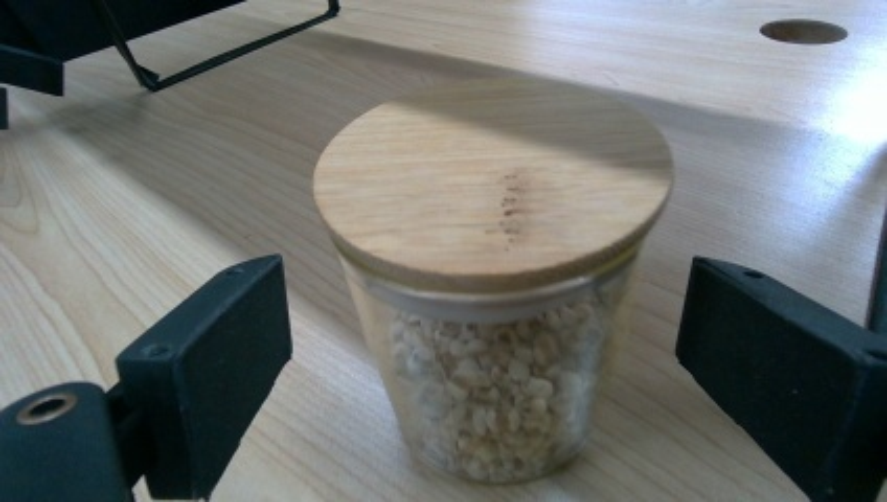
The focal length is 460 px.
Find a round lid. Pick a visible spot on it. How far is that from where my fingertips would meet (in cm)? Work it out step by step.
Where the fingertips would meet: at (478, 285), depth ~ 11.2 cm
Round lid: at (494, 180), depth ~ 8.0 cm
Ahead = object depth - fingertip depth = 8.0 - 11.2 = -3.2 cm
Right of the fingertips ~ 0.0 cm
Down from the fingertips ~ -2.1 cm
Straight-line distance = sqrt(ahead**2 + right**2 + down**2) = sqrt((-3.2)**2 + 0.0**2 + (-2.1)**2) = 3.8 cm
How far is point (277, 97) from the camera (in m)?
0.322
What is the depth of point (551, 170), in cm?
8.1
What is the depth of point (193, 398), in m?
0.064
